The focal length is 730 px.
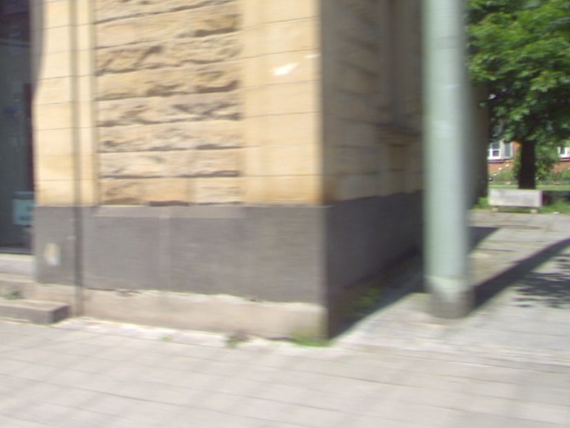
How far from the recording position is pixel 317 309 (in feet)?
19.0

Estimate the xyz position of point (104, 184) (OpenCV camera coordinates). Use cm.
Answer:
(-168, -26, 661)

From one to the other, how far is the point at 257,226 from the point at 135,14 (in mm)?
2189

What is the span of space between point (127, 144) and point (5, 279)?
1966mm

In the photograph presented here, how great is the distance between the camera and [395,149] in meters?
8.22

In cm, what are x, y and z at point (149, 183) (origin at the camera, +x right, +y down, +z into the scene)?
(-122, -26, 646)

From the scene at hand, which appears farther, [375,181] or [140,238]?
[375,181]

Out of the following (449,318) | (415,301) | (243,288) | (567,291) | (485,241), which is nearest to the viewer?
(243,288)

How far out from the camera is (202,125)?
6.22 meters

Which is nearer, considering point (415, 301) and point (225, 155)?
point (225, 155)

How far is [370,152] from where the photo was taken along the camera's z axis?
7227 mm

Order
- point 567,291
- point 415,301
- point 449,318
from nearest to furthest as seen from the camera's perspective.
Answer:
point 449,318 < point 415,301 < point 567,291

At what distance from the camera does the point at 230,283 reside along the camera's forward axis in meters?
6.12

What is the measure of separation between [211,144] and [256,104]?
52 cm

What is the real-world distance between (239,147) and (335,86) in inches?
36.3

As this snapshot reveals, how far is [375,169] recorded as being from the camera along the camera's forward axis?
24.5ft

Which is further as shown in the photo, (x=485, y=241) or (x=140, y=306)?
(x=485, y=241)

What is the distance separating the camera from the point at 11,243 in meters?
8.20

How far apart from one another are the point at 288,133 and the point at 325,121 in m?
0.31

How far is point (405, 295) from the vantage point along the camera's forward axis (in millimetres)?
7418

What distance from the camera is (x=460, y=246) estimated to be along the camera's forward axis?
6533 mm

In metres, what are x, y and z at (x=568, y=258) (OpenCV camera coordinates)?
(3.38, 0.51, 9.53)

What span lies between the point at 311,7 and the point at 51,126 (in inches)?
107
